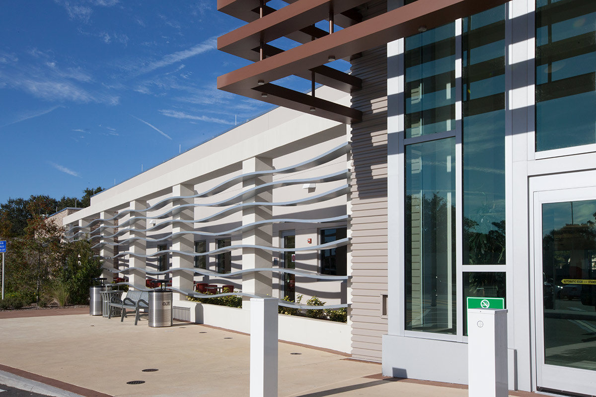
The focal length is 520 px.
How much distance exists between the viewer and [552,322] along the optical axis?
652 centimetres

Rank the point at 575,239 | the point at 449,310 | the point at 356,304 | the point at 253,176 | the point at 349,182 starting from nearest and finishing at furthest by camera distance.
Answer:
the point at 575,239 < the point at 449,310 < the point at 356,304 < the point at 349,182 < the point at 253,176

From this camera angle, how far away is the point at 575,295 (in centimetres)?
630

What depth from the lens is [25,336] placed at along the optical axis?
13.3m

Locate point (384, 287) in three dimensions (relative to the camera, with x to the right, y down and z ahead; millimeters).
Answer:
(1488, 1531, 9062)

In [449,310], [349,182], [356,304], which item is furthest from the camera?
[349,182]

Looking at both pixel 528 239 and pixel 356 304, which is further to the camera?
pixel 356 304

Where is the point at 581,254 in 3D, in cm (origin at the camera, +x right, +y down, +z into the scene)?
(339, 68, 629)

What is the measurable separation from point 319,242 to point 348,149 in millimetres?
4504

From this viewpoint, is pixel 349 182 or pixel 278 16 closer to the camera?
pixel 278 16

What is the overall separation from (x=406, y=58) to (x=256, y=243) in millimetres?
7058

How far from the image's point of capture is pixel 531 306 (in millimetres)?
6688

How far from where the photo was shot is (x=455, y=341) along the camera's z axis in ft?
24.2

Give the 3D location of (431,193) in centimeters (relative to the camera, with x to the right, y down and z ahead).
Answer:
(202, -7, 796)

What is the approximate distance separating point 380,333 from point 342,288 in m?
4.49

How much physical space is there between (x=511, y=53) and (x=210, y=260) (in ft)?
52.9

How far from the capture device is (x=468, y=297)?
7.30 metres

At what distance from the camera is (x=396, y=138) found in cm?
841

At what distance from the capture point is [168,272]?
17.6m

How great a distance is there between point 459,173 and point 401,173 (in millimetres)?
1024

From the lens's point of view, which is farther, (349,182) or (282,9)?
(349,182)

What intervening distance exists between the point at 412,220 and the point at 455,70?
7.64 ft

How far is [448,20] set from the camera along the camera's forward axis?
257 inches
